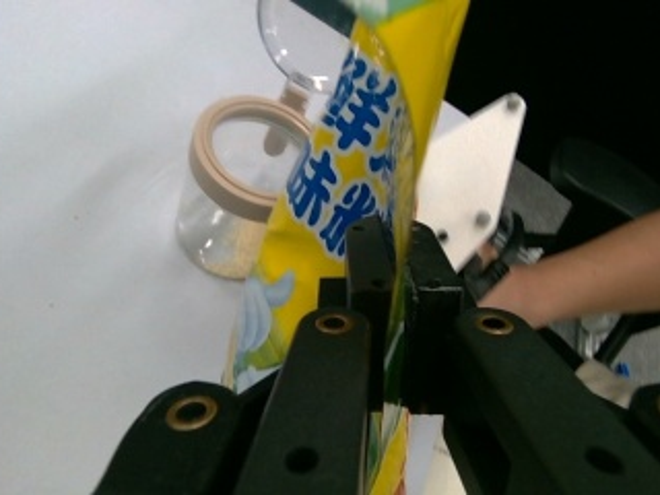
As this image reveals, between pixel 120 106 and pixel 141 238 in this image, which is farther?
pixel 120 106

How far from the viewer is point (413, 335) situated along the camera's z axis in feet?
0.266

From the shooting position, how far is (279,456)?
0.050 m

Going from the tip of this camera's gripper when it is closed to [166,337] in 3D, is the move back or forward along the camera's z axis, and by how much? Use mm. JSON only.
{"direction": "forward", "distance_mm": 161}

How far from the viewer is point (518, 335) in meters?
0.071

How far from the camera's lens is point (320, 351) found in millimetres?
68

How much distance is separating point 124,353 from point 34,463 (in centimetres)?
6.5

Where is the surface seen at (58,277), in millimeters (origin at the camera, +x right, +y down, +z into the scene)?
(-159, 18, 266)

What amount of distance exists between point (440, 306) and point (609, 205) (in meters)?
0.406

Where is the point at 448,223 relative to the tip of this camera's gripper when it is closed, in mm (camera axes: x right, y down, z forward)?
(38, -12, 79)

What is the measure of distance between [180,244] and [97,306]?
0.064 meters

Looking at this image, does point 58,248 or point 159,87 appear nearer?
point 58,248

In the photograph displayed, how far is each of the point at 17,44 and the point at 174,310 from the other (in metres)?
0.237

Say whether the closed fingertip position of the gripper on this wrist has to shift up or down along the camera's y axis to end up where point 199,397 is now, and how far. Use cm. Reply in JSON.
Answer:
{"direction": "down", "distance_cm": 1.9}

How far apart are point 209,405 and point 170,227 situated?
266 mm

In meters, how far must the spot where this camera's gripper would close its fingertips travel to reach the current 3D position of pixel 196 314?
0.204

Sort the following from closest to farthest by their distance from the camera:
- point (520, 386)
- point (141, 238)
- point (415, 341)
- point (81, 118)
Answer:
point (520, 386) → point (415, 341) → point (141, 238) → point (81, 118)

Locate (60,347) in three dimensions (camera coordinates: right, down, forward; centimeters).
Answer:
(-14.8, 5.5, 24.8)

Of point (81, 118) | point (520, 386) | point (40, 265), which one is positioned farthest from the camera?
point (81, 118)

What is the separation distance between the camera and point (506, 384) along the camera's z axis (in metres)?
0.060

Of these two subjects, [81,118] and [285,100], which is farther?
[81,118]

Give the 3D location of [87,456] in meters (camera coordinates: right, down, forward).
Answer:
(-0.123, 0.107, 0.229)

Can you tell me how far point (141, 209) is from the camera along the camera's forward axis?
30.6cm

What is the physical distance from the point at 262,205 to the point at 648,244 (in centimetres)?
28.7

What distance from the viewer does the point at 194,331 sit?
11.07 inches

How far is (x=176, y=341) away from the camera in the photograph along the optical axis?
274mm

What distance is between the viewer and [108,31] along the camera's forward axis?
37.1 centimetres
